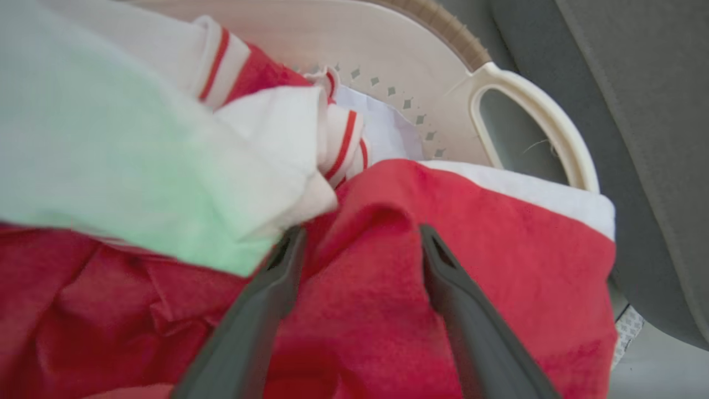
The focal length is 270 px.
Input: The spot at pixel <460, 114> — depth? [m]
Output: Approximately 0.148 m
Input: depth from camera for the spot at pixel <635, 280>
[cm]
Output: Approximately 28.7 cm
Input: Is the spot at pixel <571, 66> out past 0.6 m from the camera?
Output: No
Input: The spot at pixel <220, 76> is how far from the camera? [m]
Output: Approximately 0.102 m
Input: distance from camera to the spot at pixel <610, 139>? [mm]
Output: Approximately 255 mm
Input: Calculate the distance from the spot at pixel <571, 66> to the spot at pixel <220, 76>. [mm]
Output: Approximately 328 mm
